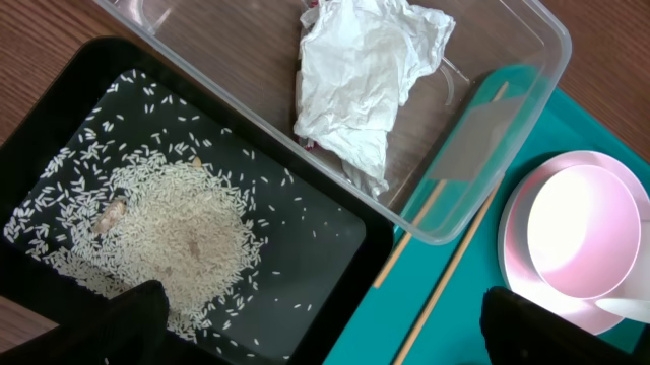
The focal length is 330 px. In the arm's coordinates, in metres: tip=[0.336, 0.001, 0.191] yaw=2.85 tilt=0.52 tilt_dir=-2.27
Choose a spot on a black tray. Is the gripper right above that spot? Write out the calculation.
Black tray: pixel (330, 264)
Where the gripper would land: (277, 225)
Gap right in the image ≈ 0.047 m
Gap up in the image ≈ -0.036 m
Image right, in the arm's axes = (cos(yaw), sin(yaw)) = (cos(2.85), sin(2.85)) = (-0.958, 0.287)
Image up, in the arm's axes = (-sin(yaw), cos(yaw)) = (-0.287, -0.958)
Move = gap right · image right + gap up · image up = 0.047 · (-0.958, 0.287) + (-0.036) · (-0.287, -0.958) = (-0.035, 0.048) m
Target = tip + move = (0.336, 0.001) + (-0.035, 0.048) = (0.301, 0.049) m
Length of the move = √((-0.035)² + 0.048²) = 0.059 m
Lined up (within 0.02 m)? 0.059 ≥ 0.02, so no
